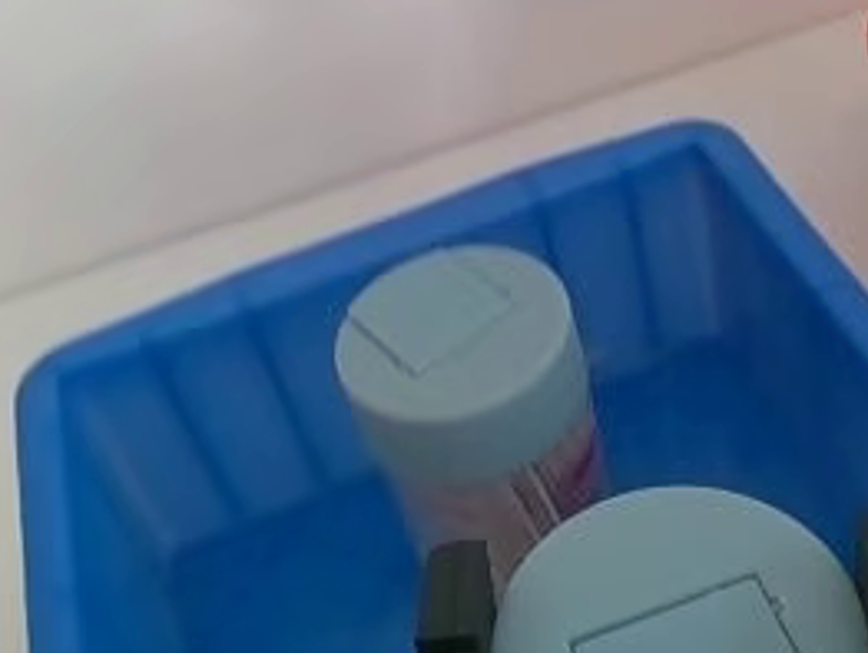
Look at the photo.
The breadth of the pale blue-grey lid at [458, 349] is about 4.5cm.
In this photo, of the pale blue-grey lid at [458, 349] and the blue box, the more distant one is the blue box.
